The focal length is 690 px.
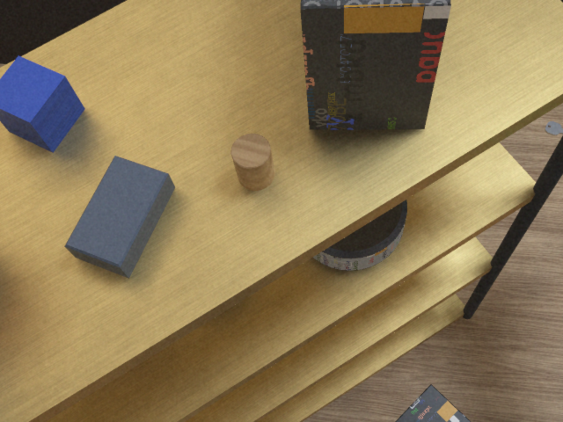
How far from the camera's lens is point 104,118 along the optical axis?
401 mm

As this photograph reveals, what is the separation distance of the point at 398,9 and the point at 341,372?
605mm

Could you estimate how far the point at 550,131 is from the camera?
95.5 centimetres

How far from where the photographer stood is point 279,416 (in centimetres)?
81.4

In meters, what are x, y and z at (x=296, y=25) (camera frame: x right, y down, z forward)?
(0.009, -0.112, 0.418)

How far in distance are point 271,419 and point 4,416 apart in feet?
1.69

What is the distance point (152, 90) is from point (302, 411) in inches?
20.48

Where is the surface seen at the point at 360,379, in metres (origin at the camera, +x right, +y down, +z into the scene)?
(0.094, 0.201, 0.825)

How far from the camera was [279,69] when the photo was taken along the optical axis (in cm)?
40.6

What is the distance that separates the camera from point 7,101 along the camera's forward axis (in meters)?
0.37

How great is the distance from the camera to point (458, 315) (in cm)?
84.8

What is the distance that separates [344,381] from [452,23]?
1.709 ft

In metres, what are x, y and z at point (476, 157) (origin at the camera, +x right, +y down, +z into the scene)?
(0.157, -0.043, 0.560)

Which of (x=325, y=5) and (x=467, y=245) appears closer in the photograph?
(x=325, y=5)

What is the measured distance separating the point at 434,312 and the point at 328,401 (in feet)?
0.56

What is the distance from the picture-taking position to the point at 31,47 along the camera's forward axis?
1251 millimetres

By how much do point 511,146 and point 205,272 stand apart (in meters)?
0.70

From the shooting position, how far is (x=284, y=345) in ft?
1.67

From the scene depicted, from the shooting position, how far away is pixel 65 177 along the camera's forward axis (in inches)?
15.23
